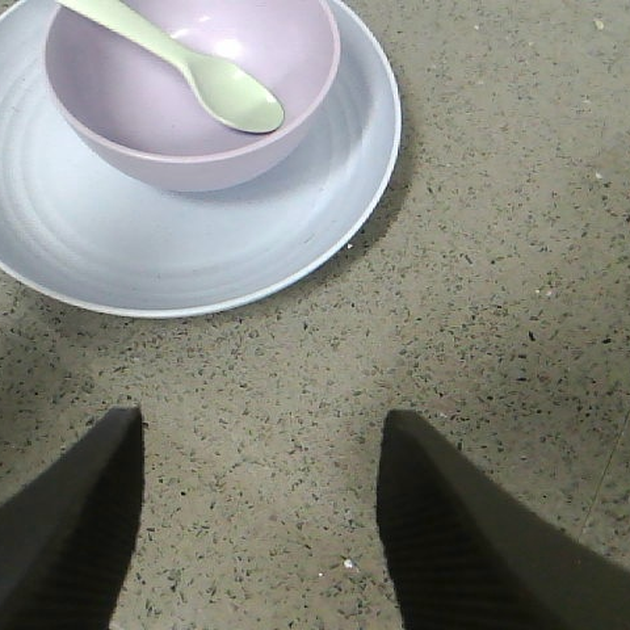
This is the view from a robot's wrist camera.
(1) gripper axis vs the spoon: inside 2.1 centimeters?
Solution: No.
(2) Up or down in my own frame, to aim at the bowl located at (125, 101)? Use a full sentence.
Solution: Seen from the hand camera, aiming at the bowl located at (125, 101) calls for a shift up.
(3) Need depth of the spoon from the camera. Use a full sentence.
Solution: The camera's distance to the spoon comes out to 33.7 centimeters.
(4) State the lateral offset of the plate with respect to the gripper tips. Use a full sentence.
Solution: Measured left/right from the fingertips, the plate sits 7.2 centimeters left.
